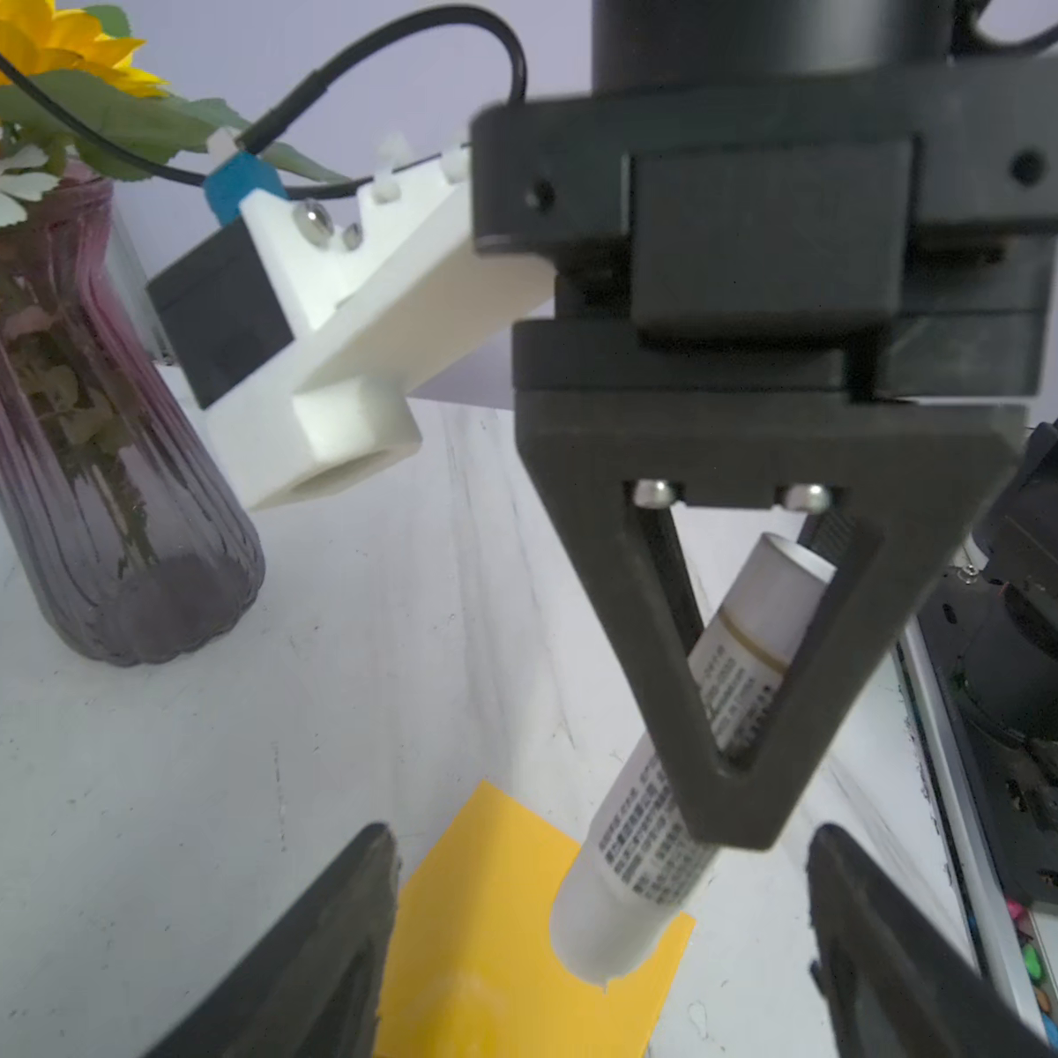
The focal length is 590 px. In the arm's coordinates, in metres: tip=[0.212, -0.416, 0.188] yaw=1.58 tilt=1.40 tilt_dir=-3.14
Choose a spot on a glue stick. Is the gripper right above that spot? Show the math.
Glue stick: pixel (637, 868)
Going straight down, the gripper lands at: (604, 958)
Gap right in the picture ≈ 0.006 m
Gap up in the picture ≈ 0.008 m
Picture right, in the arm's axes = (cos(yaw), sin(yaw)) = (cos(1.58), sin(1.58)) = (-0.009, 1.000)
Picture up, in the arm's axes = (-sin(yaw), cos(yaw)) = (-1.000, -0.009)
Move = gap right × picture right + gap up × picture up = 0.006 × (-0.009, 1.000) + 0.008 × (-1.000, -0.009) = (-0.008, 0.006) m
Target = tip + move = (0.212, -0.416) + (-0.008, 0.006) = (0.204, -0.410) m
Distance to move = √((-0.008)² + 0.006²) = 0.010 m
Lined up (within 0.02 m)? 0.010 < 0.02, so yes
